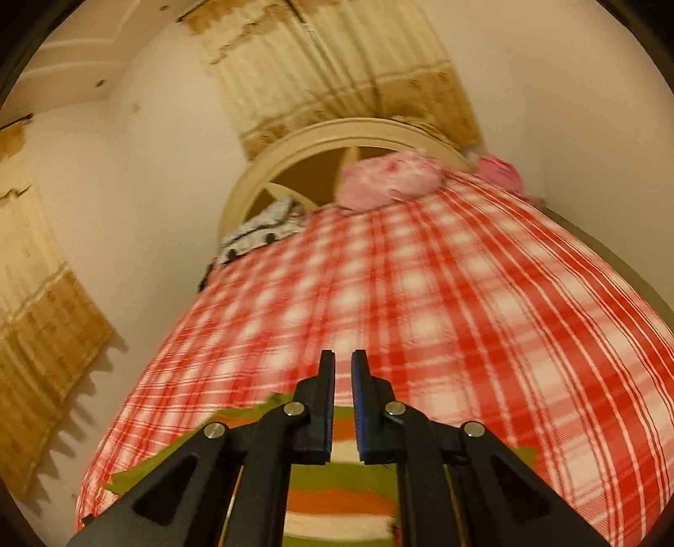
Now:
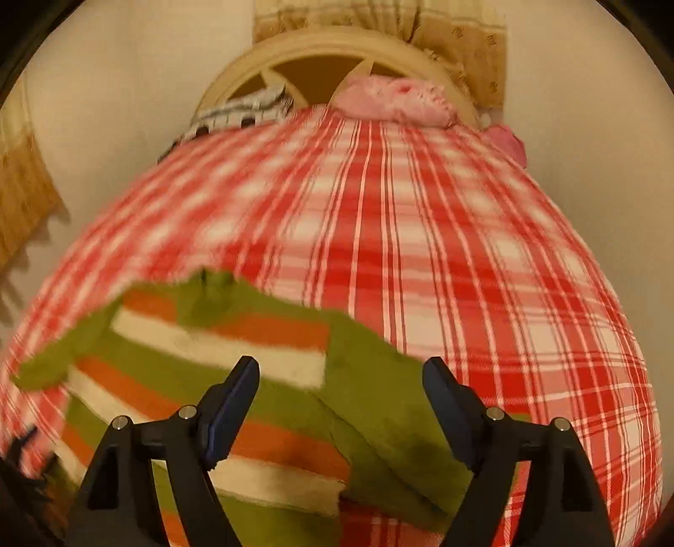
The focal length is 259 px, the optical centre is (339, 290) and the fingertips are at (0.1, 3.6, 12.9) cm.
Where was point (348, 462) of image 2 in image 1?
[396, 503]
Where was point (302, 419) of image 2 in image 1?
[362, 484]
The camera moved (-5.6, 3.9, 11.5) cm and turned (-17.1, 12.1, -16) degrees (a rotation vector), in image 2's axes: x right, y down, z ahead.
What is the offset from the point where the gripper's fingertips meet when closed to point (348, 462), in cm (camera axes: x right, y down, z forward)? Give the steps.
Same point in image 1: (396, 503)
Lens distortion: too large to triangulate
Depth ≈ 18.4 cm
Right of the camera ≈ 0.7 cm
Down from the camera ≈ 14.5 cm
Offset = (right, down, depth) - fingertips = (0.7, 14.5, 18.4) - (0.1, 3.6, 12.9) = (0.6, 10.9, 5.5) cm
Is that point where the fingertips would close? no
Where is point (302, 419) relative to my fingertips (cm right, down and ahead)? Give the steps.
Same point in image 1: (362, 484)
Lens distortion: too large to triangulate
Depth ≈ 21.2 cm
Right of the camera ≈ -3.4 cm
Down from the camera ≈ 11.7 cm
Offset = (right, down, depth) - fingertips = (-3.4, 11.7, 21.2) - (0.1, 3.6, 12.9) = (-3.5, 8.1, 8.3) cm
Is that point where the fingertips would close? no
